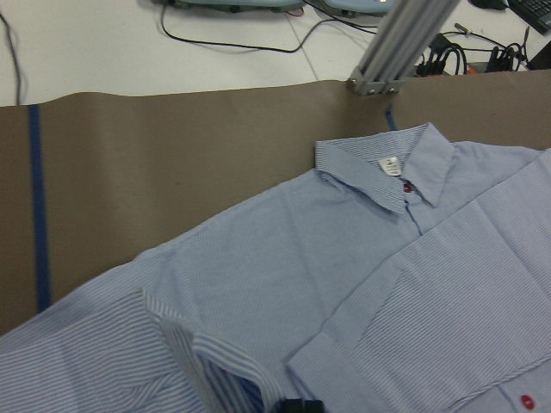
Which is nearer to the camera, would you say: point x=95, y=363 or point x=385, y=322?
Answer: Point x=95, y=363 is closer.
